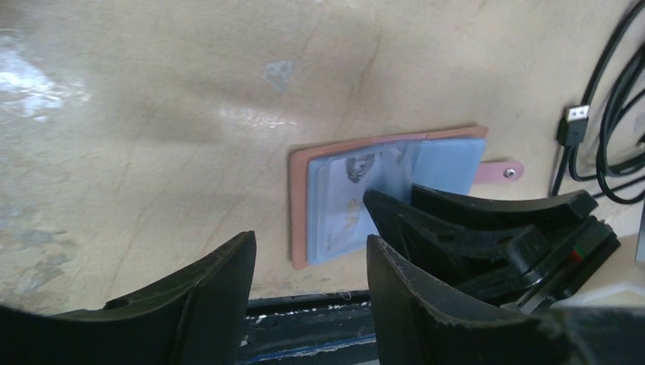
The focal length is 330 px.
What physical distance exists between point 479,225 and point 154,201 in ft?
0.62

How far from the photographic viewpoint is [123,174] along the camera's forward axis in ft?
0.56

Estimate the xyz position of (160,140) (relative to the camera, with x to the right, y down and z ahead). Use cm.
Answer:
(-8.6, -2.3, 16.8)

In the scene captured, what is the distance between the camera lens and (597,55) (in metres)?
0.27

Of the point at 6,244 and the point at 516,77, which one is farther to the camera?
the point at 516,77

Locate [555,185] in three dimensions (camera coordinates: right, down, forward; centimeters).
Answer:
(24.7, 0.0, 35.0)

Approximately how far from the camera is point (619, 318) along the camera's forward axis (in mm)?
32

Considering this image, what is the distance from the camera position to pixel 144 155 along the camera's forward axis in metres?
0.17

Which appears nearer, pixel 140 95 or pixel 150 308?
pixel 150 308

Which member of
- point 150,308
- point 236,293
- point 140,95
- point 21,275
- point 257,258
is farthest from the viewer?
point 257,258

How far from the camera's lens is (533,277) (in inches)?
5.16

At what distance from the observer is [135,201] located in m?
0.18

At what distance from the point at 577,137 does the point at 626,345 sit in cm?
34.3

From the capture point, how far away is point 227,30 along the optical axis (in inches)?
6.00

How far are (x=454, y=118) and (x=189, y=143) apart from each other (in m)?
0.18

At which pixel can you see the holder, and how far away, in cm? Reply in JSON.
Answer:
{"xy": [298, 205], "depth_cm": 22.9}

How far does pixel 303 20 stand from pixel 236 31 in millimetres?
34

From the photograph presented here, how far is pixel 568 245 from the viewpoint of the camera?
140 millimetres
